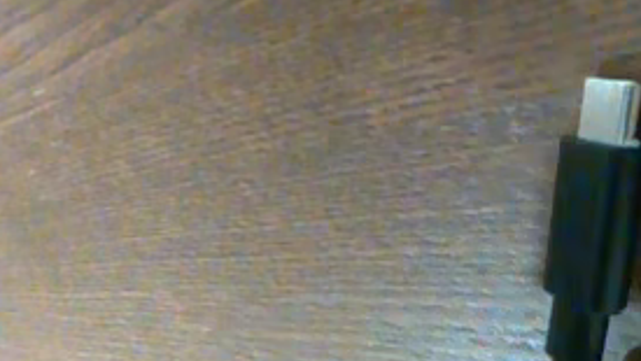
The spot at (581, 189) appears at a camera distance of 3.2 in.
The spot at (607, 5) is at a depth of 3.1 in.
Measured point to point, the spot at (625, 33) and the spot at (506, 296) are 1.7 in apart.
The distance from the camera to the spot at (625, 33) is 3.1 in.
The actual distance between the spot at (406, 112) and the spot at (607, 5) is close to 1.5 in.
Checking the spot at (257, 292) against the spot at (406, 112), the one with less depth is the spot at (406, 112).
The camera is separated from the spot at (506, 296) by 4.1 in.
